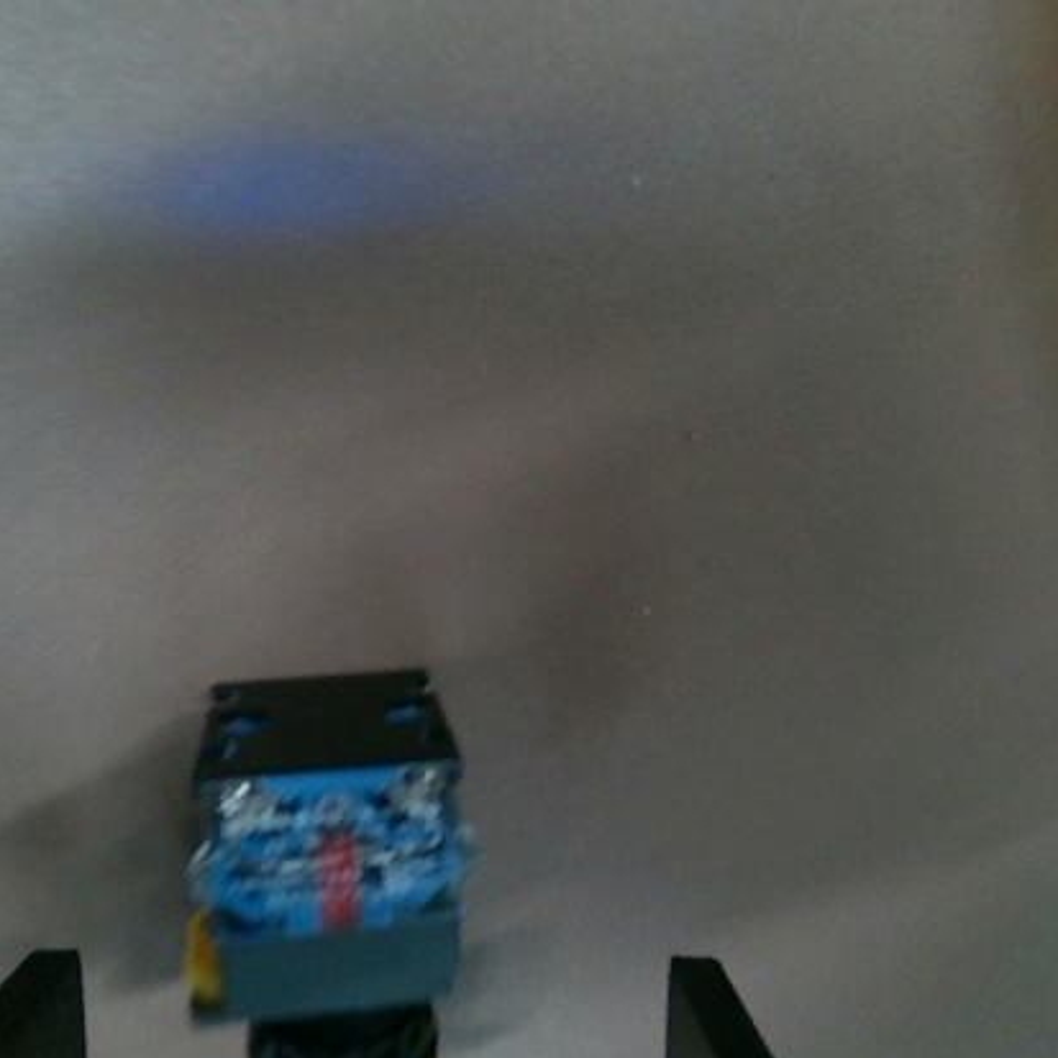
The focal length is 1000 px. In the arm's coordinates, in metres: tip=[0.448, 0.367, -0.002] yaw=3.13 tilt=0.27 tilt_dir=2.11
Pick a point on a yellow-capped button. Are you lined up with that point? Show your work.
Yellow-capped button: pixel (334, 862)
Where the gripper would land: (387, 979)
Offset right in the picture: about -0.007 m
Offset up in the picture: about 0.041 m
Picture right, in the arm's axes = (cos(yaw), sin(yaw)) = (cos(3.13), sin(3.13)) = (-1.000, 0.012)
Picture up, in the arm's axes = (-sin(yaw), cos(yaw)) = (-0.012, -1.000)
Move = offset right * picture right + offset up * picture up = -0.007 * (-1.000, 0.012) + 0.041 * (-0.012, -1.000) = (0.007, -0.041) m
Goal = tip + move = (0.448, 0.367) + (0.007, -0.041) = (0.455, 0.326) m
Length of the move = sqrt(0.007^2 + (-0.041)^2) = 0.042 m
Lined up (within 0.02 m)? 0.042 >= 0.02, so no
